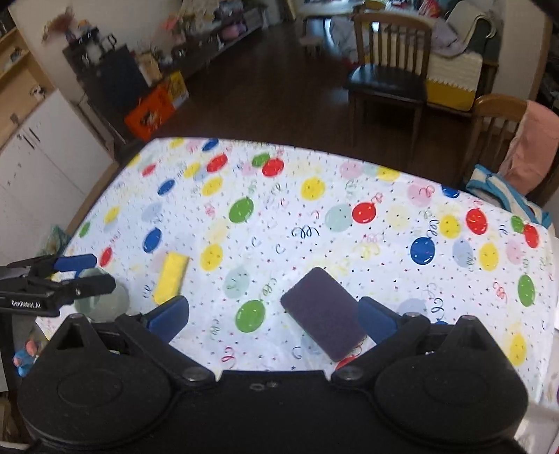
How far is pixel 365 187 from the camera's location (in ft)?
1.352

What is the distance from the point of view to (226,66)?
8.609 ft

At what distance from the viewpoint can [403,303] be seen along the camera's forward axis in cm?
30.9

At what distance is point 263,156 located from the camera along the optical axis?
502mm

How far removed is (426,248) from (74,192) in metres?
2.362

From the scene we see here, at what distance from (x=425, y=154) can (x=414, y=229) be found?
49.96 inches

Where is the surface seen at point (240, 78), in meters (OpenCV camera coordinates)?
(-0.370, -1.670, 2.338)

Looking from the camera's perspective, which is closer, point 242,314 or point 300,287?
point 300,287

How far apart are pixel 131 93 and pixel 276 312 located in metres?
2.472

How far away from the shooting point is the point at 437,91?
1.214m

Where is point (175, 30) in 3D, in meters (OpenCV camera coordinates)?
(-1.199, -2.475, 2.191)

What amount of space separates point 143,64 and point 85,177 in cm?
123.4

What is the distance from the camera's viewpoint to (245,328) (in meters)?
0.342

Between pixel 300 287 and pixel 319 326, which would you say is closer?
pixel 319 326

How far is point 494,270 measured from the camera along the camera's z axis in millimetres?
289

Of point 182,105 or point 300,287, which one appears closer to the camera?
point 300,287

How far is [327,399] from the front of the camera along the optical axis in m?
0.048
